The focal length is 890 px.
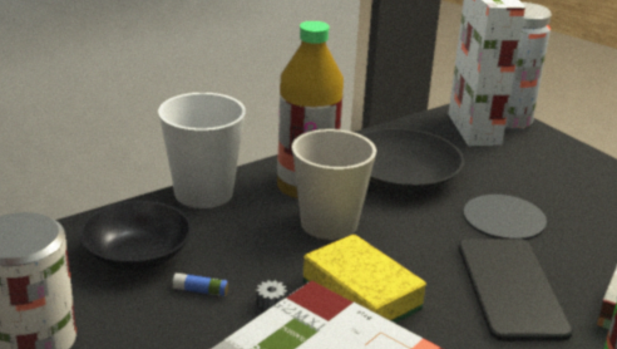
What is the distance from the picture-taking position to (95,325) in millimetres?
781

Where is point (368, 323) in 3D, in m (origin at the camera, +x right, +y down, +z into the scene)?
(0.050, 0.125, 0.751)

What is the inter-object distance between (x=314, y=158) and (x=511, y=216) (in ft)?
0.731

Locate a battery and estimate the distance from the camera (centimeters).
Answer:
(200, 284), 82.1 centimeters

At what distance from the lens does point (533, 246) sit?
3.022ft

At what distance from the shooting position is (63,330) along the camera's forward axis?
73.1 centimetres

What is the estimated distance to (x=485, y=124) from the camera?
1.100 metres

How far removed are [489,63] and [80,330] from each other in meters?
0.568

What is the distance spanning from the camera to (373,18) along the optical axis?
2.513 metres

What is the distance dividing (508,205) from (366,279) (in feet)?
0.828

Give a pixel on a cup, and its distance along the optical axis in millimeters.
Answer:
(331, 187), 875 millimeters

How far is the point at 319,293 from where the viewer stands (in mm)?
785

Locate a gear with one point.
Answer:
[270, 295]

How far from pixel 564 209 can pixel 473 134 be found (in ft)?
0.541

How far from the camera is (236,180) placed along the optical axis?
1015mm

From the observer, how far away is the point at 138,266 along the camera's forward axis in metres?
0.828

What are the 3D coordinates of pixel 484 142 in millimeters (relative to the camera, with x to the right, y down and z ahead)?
(219, -40, 1112)
